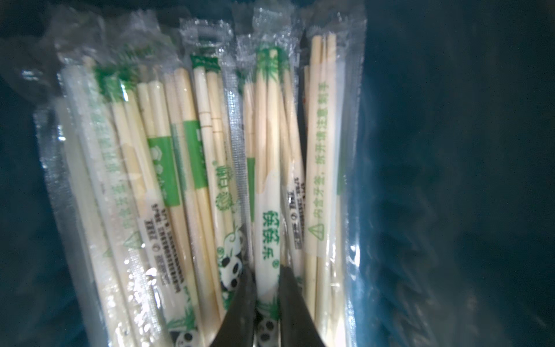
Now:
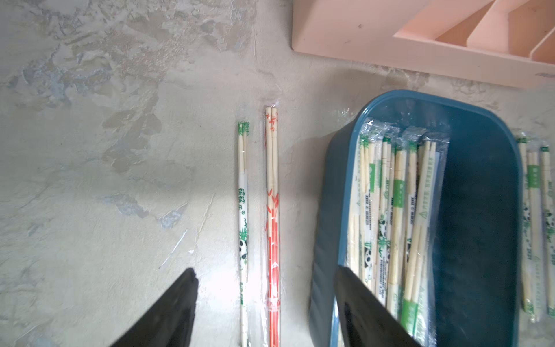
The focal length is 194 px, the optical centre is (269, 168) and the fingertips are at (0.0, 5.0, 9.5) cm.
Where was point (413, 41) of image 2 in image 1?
out of view
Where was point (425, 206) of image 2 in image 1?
[320, 211]
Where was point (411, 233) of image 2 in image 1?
[301, 268]
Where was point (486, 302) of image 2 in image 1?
out of view
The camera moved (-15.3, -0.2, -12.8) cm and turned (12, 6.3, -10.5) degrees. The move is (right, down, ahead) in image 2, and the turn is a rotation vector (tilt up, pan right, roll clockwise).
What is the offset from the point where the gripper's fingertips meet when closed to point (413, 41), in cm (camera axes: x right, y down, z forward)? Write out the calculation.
Match in image 1: out of view, so can't triangulate
Depth ≈ 17.4 cm
Right of the camera ≈ 13.0 cm
Down from the camera ≈ -10.8 cm
From the fingertips = (right, down, depth) - fingertips = (13.0, -10.8, 17.4) - (0.0, 5.0, 9.5) = (13.0, -15.8, 7.9) cm
If I closed now, would that point be between the fingertips? no
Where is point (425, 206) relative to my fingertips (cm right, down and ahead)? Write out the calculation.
Match in image 1: (320, 211)
Lens distortion: small
Corrected for the turn = (320, 211) rotated by (-12, -6.3, 10.5) degrees = (288, 262)
Parallax in x = 288 - 425 = -137 px
Pixels from centre = 288 - 269 = 19 px
Depth = (focal length · move right - pixels from centre · move ahead) / parallax = (194 · (-15.3) - 19 · (-12.8)) / (-137) = (-2968.2 - (-243.2)) / (-137) = -2725 / (-137) = 19.9 cm
Right of the camera ≈ 16.1 cm
Down from the camera ≈ 3.6 cm
From the fingertips = (right, down, depth) - fingertips = (16.1, 3.6, 19.9) - (0.0, 5.0, 9.5) = (16.1, -1.4, 10.4) cm
If I closed now, would that point be between the fingertips? no
